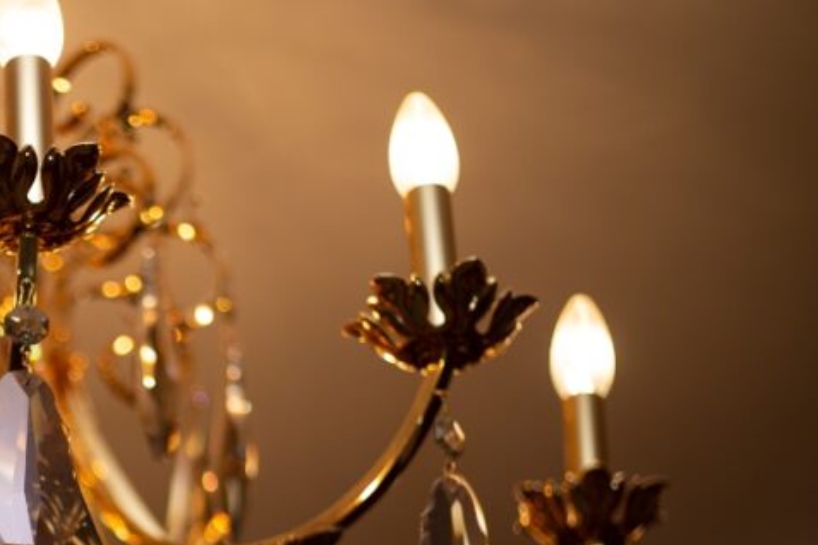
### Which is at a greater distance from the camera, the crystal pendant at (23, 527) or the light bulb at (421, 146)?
The light bulb

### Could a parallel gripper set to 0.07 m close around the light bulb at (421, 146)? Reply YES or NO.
YES

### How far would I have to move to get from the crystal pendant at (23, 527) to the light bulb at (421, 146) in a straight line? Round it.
0.4 m

